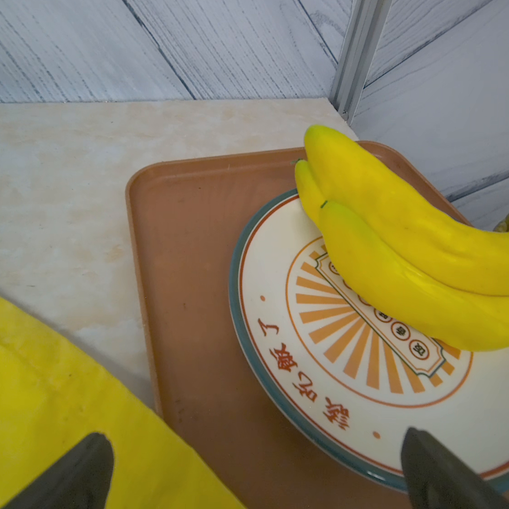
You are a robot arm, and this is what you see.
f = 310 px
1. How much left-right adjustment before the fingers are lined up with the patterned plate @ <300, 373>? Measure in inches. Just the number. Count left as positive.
-0.8
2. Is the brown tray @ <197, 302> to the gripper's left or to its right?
left
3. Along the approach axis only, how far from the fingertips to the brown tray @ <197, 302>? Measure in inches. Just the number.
3.8
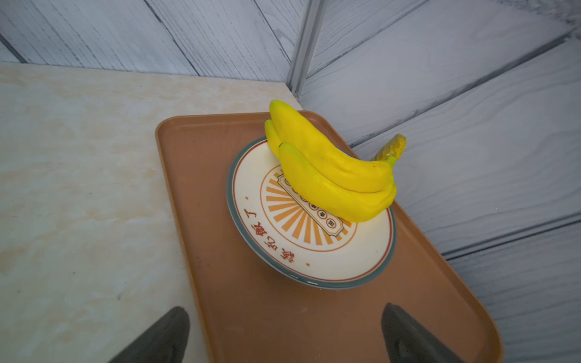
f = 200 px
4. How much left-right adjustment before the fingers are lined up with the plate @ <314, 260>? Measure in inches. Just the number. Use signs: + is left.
-1.0
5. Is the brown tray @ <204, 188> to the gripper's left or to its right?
left
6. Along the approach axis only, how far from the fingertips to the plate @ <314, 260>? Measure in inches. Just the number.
3.2
